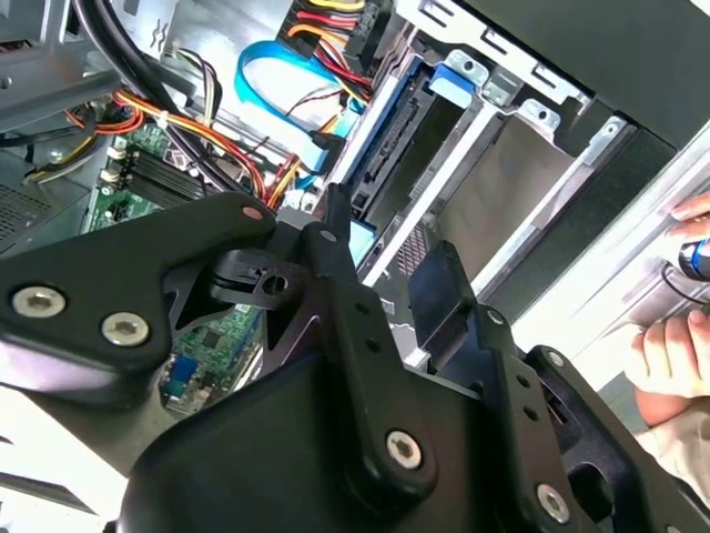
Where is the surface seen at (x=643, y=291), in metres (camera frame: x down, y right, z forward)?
(0.025, 0.264, 0.395)

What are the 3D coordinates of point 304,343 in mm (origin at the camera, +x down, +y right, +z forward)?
(17, -11, 96)

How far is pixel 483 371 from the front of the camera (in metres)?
0.100

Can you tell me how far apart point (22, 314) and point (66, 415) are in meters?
0.015

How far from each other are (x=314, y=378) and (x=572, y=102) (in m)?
0.146

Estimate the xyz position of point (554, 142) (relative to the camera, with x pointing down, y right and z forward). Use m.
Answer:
(-0.048, 0.080, 0.173)

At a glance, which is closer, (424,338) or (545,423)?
(545,423)

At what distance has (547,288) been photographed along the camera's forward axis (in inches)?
7.63

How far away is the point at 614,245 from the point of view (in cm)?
37.4

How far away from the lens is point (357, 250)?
205mm

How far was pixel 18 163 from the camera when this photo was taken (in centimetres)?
34.0

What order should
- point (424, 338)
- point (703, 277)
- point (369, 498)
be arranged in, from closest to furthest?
point (369, 498) < point (424, 338) < point (703, 277)

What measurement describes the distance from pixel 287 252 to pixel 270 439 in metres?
0.058

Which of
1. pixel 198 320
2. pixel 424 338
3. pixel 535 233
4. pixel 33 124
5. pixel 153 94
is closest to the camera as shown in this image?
pixel 198 320

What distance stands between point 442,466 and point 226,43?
12.44 inches

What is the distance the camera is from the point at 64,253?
0.072 meters

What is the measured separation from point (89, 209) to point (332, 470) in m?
0.384

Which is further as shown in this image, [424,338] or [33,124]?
[33,124]

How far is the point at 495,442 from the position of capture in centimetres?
8.0

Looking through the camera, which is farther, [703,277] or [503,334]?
[703,277]

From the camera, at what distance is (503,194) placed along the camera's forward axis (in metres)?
0.264

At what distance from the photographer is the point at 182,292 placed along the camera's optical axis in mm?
93

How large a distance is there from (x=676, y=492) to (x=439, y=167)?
0.450 ft
